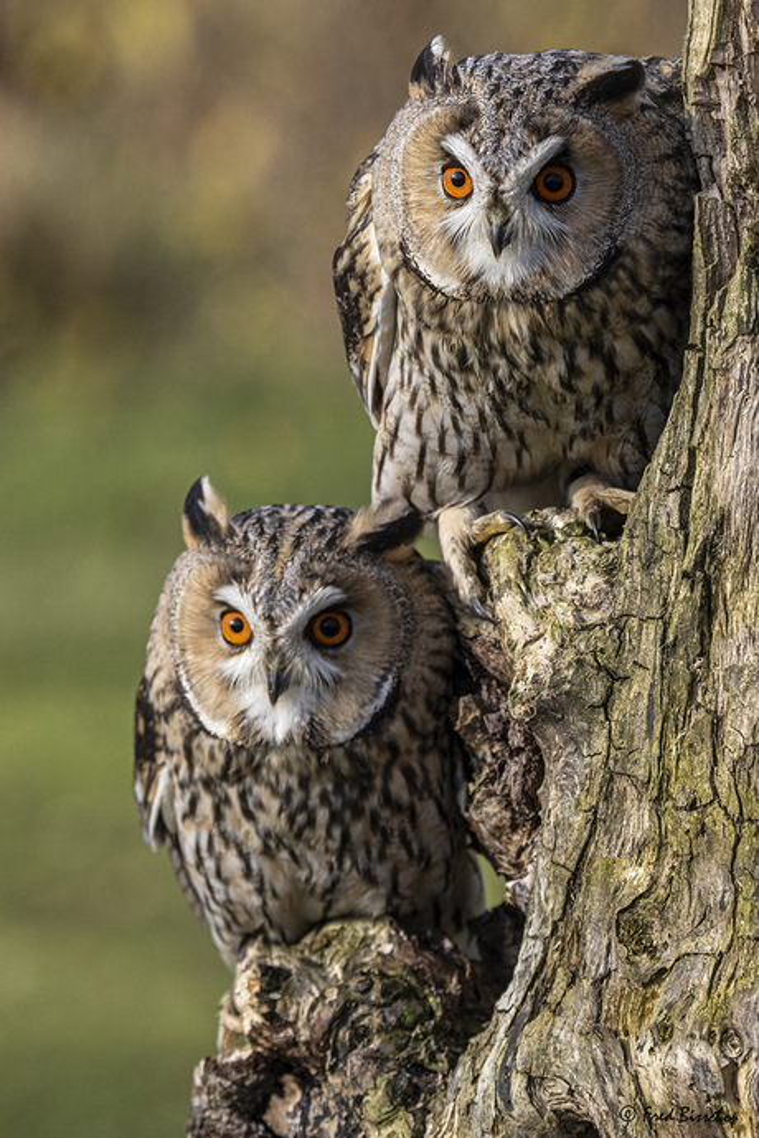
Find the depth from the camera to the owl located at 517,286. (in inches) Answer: 24.3 in, roughly.
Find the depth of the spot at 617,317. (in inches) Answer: 24.5 in, roughly.
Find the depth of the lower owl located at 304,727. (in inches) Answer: 26.1 in, roughly.
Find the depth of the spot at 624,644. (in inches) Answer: 22.6 in, roughly.
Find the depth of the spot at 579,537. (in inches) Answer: 24.5 in, roughly.
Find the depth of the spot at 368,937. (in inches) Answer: 27.3 in, roughly.
